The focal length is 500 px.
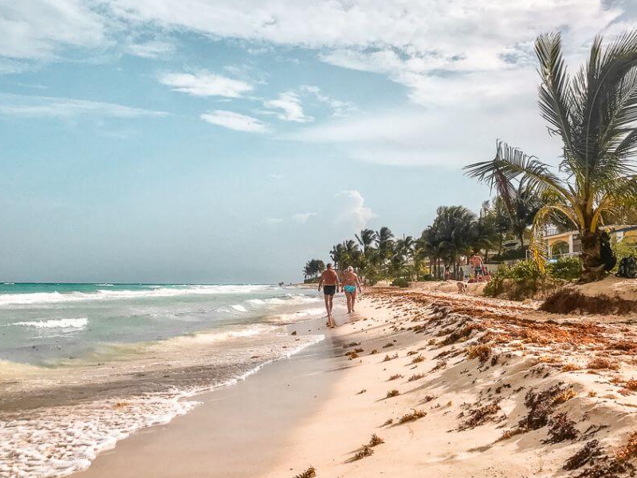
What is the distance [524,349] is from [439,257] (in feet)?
180

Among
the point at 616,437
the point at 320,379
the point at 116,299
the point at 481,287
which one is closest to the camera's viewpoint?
the point at 616,437

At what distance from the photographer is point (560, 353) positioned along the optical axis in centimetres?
583

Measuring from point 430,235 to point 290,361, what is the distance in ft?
178

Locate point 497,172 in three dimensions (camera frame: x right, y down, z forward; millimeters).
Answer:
(4887, -1804, 13255)

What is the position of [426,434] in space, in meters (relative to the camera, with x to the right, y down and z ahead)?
(0.98, 1.75, 4.45)

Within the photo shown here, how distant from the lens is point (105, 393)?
7.92 metres

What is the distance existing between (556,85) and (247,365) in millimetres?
10839

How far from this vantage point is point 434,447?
4034 millimetres

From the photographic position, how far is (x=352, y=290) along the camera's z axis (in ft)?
68.3

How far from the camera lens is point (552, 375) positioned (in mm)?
4577

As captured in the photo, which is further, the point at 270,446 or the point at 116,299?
the point at 116,299

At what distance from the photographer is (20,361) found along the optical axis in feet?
37.6

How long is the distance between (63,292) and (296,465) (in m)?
73.4

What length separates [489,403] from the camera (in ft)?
15.6

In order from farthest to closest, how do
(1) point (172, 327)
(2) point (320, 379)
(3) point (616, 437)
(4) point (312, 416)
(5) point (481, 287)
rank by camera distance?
(5) point (481, 287), (1) point (172, 327), (2) point (320, 379), (4) point (312, 416), (3) point (616, 437)

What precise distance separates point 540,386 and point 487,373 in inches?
47.9

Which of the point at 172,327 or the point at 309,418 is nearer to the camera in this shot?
the point at 309,418

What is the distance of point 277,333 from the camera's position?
645 inches

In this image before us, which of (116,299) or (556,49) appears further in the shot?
(116,299)

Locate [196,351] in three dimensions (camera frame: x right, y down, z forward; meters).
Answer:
(-3.02, 2.80, 12.67)

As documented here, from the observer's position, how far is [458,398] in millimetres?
5278

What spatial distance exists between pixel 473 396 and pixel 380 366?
3419 mm
